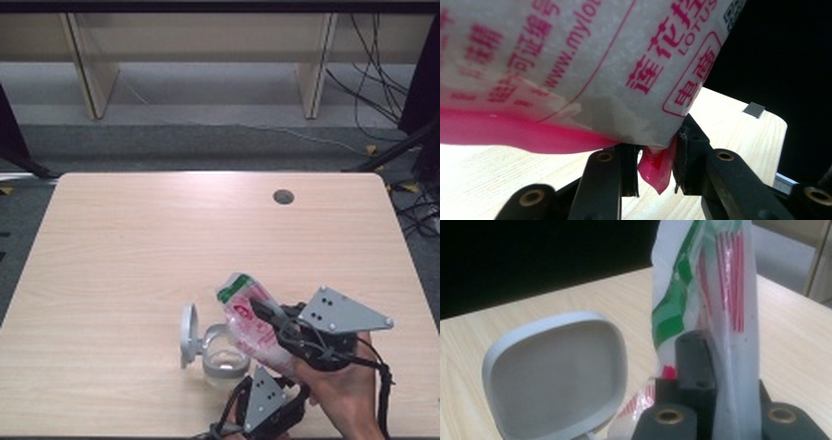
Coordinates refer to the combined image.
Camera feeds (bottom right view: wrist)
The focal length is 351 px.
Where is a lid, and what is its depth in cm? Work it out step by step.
Location: (551, 382)
Opposite edges: (488, 406), (626, 363)
Apparent size = √((626 − 488)² + (406 − 363)²) = 145 px
Physical size ≈ 7.5 cm
Distance = focal length × physical size ÷ apparent size = 351 × 7.5 ÷ 145 = 18.2 cm
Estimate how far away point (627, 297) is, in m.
0.560
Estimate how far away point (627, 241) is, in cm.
110.4
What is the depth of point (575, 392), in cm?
19.6
